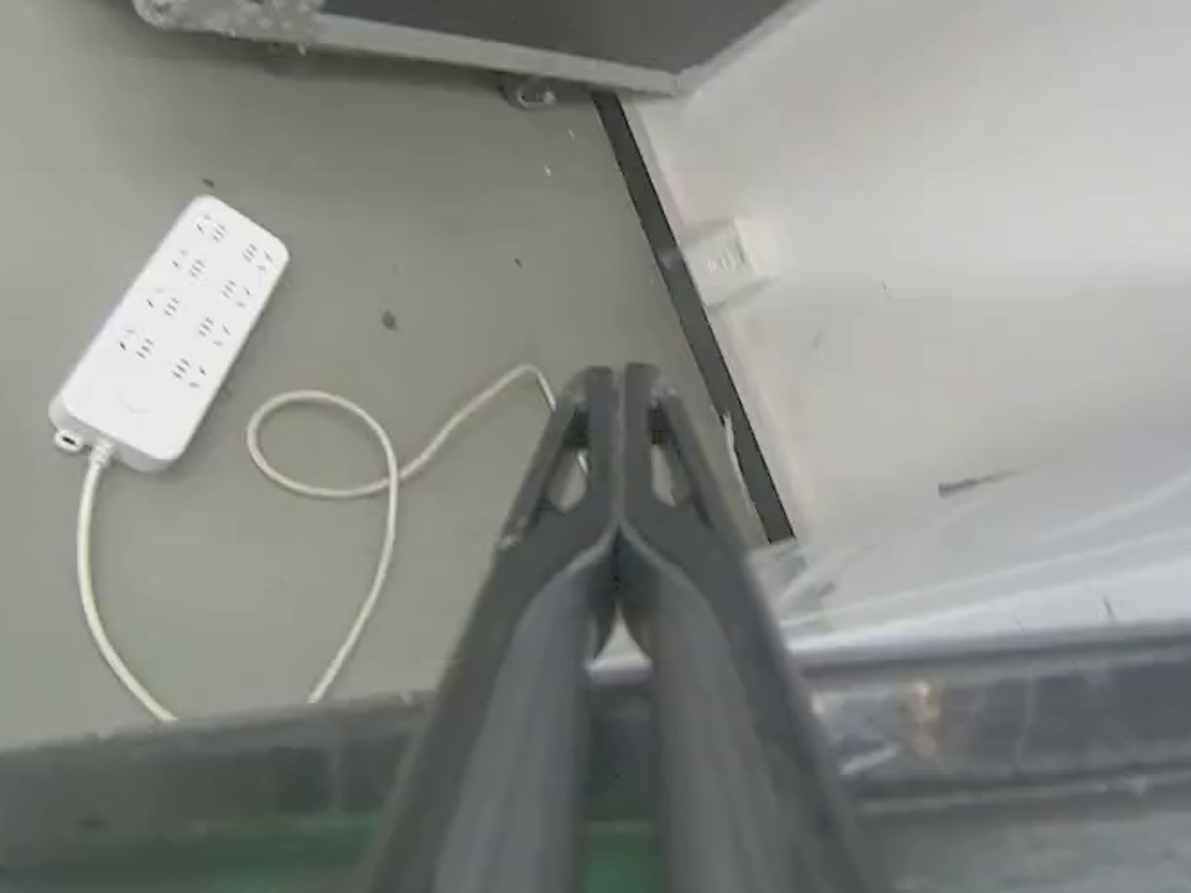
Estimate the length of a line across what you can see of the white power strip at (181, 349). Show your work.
True size ≈ 9.9 cm
Opposite edges: (118, 306), (223, 378)
Size in the image = sqrt((223 - 118)^2 + (378 - 306)^2) = 127 px
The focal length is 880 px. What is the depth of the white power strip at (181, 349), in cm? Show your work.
Depth = focal length * true size / size in the image = 880 * 9.9 / 127 = 68.6 cm
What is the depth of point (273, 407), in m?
0.787
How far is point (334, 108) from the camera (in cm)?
101.0
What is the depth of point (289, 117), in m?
0.955
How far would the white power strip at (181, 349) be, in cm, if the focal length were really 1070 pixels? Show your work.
Depth = focal length * true size / size in the image = 1070 * 9.9 / 127 = 83.4 cm
